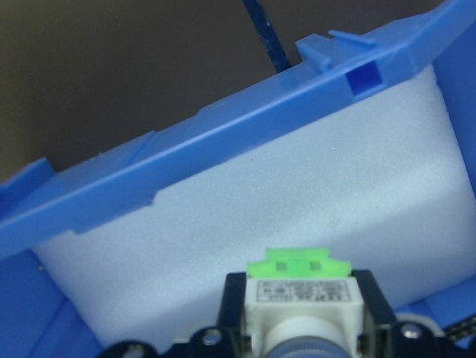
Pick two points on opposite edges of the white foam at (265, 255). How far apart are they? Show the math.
Physical size ≈ 27.5 cm
Opposite edges: (95, 333), (463, 165)
Apparent size = √((463 - 95)² + (333 - 165)²) = 405 px
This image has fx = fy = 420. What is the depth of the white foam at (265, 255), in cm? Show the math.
Depth = focal length · physical size / apparent size = 420 · 27.5 / 405 = 28.5 cm
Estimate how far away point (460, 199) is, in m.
0.280
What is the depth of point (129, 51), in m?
0.264
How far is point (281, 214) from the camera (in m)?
0.277
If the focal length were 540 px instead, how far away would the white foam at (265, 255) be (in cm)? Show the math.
Depth = focal length · physical size / apparent size = 540 · 27.5 / 405 = 36.7 cm
